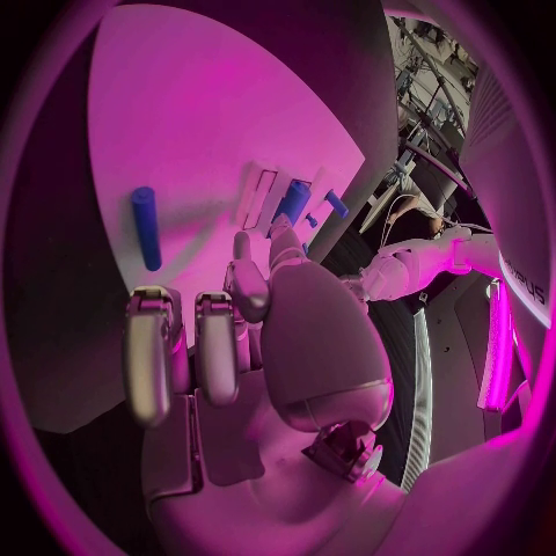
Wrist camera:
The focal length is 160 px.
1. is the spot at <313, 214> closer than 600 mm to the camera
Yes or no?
Yes.
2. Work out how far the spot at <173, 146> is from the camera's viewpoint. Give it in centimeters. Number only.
6.8
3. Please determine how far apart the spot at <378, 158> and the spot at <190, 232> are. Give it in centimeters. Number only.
46.0
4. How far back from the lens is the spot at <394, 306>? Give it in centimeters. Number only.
175.8
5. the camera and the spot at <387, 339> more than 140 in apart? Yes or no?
No.
